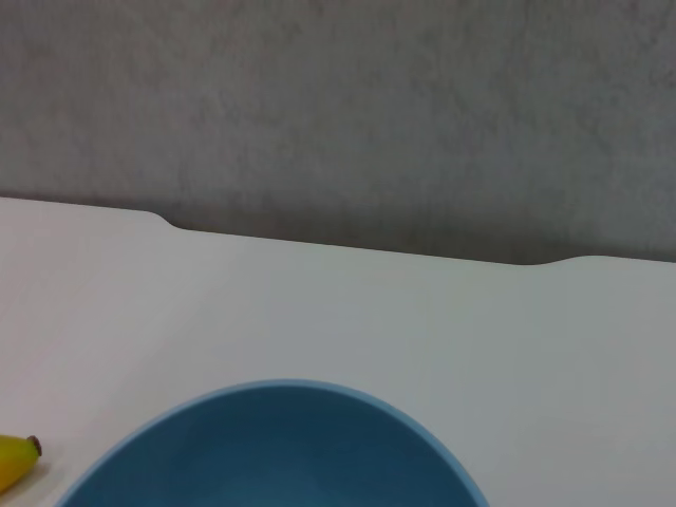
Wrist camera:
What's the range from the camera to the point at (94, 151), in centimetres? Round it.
65

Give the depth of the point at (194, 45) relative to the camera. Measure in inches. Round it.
21

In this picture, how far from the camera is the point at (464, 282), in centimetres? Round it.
50

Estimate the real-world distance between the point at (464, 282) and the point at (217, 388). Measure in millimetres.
206

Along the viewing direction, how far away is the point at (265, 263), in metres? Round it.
0.56

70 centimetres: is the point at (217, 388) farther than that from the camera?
no

